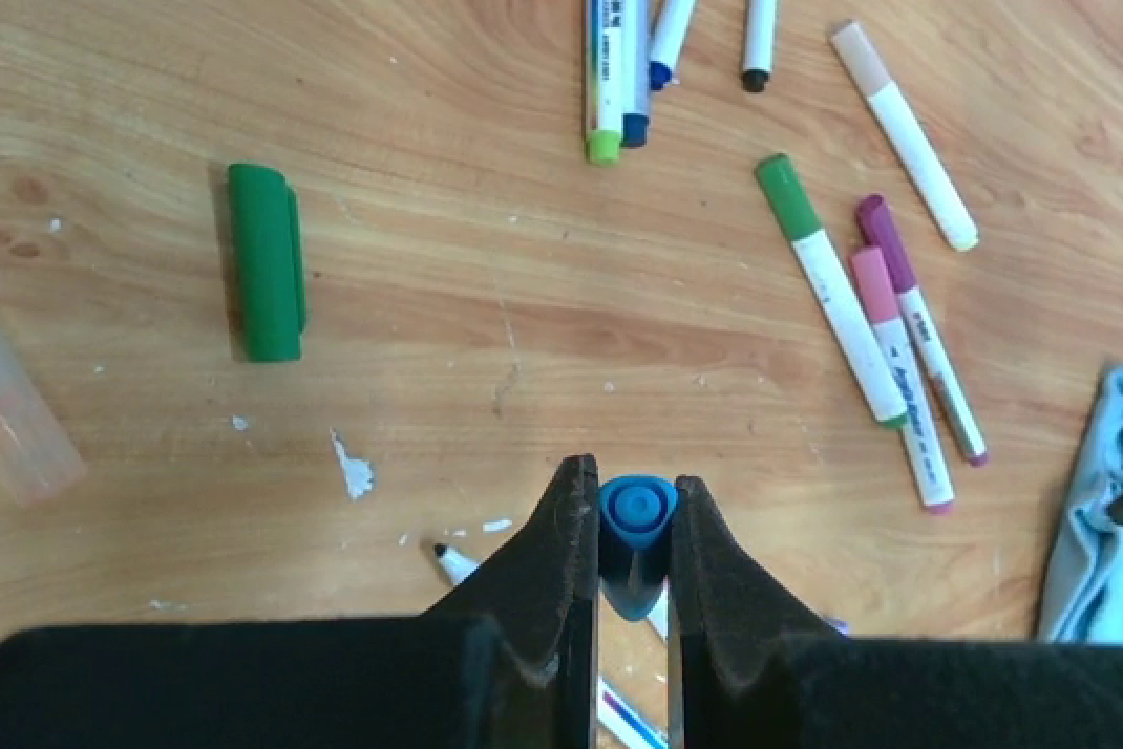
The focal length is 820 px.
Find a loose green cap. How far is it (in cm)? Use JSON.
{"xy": [265, 261], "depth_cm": 17.3}
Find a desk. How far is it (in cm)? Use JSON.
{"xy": [380, 68], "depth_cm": 20.1}
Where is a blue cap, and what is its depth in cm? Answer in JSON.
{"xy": [634, 519], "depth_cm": 12.6}
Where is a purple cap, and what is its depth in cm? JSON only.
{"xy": [882, 231], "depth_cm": 33.0}
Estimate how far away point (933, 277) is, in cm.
37.5
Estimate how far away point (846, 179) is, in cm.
33.1
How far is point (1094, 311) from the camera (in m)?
0.506
